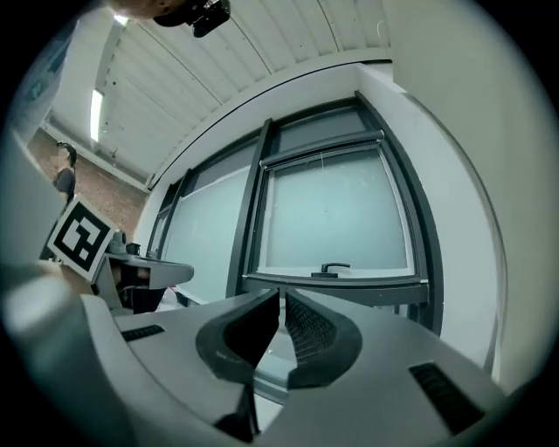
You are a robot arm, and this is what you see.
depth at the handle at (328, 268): 55.0 cm
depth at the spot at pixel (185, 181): 183.0 cm
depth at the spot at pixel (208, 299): 82.1 cm
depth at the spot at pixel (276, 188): 90.0 cm
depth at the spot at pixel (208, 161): 172.0 cm
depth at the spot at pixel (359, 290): 42.7 cm
